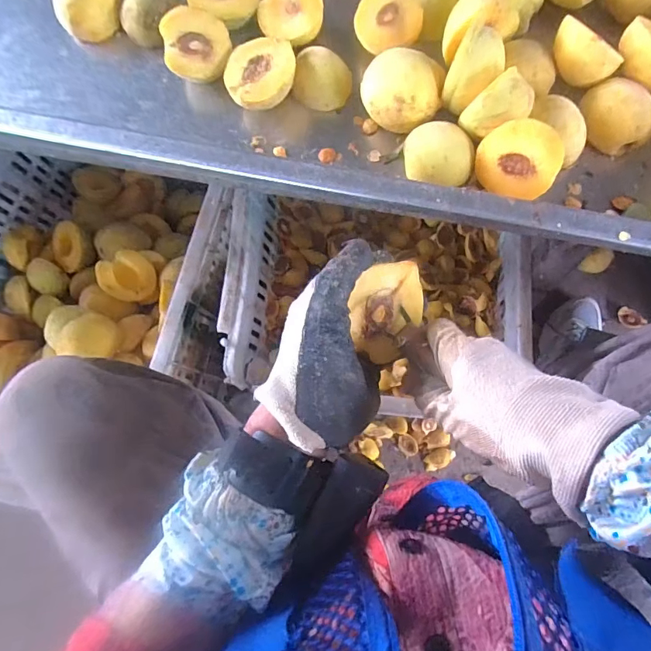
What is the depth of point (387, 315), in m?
0.313
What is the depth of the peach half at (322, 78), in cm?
42.5
